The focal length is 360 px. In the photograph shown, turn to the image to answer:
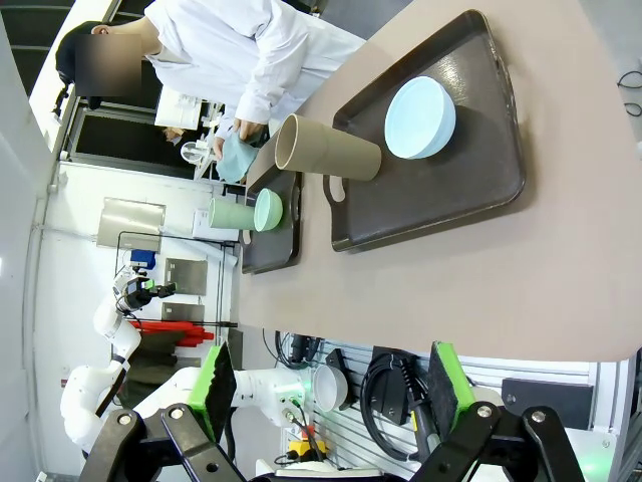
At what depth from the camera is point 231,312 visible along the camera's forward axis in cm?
436.9

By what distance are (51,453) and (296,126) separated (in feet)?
16.096

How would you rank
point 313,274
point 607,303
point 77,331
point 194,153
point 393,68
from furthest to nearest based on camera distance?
point 77,331 > point 194,153 > point 313,274 > point 393,68 > point 607,303

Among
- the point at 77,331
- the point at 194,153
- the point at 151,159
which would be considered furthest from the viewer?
the point at 151,159

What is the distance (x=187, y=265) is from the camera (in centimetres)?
419.9

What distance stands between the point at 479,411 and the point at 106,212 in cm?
445.4

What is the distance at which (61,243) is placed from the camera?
3.404 m

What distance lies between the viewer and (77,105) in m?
3.467

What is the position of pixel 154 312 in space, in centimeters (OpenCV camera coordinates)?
(-198.8, 77.1, 395.9)

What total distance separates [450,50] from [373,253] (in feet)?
1.137

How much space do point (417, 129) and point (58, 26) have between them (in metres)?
4.862

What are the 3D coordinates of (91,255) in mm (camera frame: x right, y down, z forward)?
(-2645, 91, 3593)

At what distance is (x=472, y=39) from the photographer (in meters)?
0.426

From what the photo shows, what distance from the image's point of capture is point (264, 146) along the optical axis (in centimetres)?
118.3

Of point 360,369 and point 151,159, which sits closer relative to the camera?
point 360,369

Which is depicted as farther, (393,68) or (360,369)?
(360,369)

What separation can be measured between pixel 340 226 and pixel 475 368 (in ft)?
1.132

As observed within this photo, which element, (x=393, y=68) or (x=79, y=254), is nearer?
(x=393, y=68)

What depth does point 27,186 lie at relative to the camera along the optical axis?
8.618 ft

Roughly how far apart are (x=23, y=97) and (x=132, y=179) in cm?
195.7

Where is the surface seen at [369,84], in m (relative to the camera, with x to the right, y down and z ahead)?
(0.083, -0.287, 0.597)

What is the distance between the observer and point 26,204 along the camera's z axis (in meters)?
2.710

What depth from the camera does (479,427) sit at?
8.5 centimetres
